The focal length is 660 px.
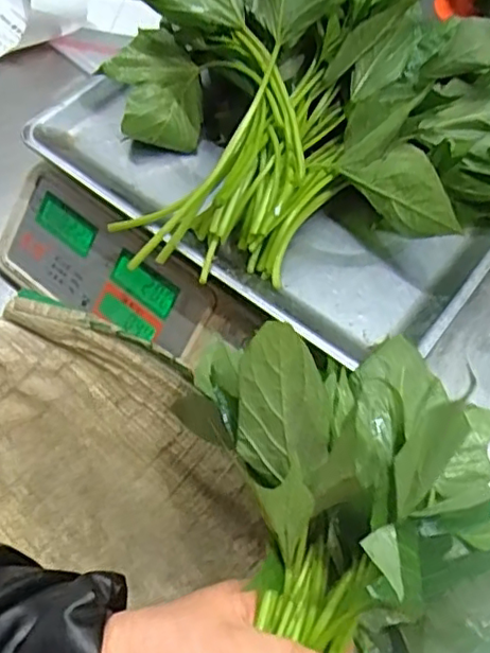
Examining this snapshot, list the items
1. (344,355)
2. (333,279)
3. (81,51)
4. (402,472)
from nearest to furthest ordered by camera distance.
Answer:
(402,472), (344,355), (333,279), (81,51)

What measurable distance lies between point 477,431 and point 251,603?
0.494 ft

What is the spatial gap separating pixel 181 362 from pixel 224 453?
7.1cm

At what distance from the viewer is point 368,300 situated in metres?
0.441

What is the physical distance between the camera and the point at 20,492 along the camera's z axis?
465 mm

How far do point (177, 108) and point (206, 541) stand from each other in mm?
311

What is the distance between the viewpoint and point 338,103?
1.500 ft

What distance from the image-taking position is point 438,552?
0.325 m

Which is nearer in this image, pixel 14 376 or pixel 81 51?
pixel 14 376

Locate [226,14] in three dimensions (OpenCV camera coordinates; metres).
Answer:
(-0.013, -0.210, 0.430)

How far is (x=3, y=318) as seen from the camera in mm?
489

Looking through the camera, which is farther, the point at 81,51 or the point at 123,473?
the point at 81,51

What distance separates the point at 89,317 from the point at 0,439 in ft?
0.356

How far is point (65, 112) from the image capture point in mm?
495

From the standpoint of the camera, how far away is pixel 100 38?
2.323ft

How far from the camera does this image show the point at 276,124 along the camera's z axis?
42.4 cm

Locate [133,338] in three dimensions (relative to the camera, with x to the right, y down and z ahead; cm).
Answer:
(-8.1, 0.9, 47.9)

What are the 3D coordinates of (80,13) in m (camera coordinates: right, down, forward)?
(-0.170, -0.323, 0.662)

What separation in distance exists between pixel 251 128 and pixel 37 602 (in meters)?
0.297

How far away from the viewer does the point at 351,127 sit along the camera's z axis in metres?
0.431

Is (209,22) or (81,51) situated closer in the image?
(209,22)

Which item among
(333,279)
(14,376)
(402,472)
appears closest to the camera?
(402,472)
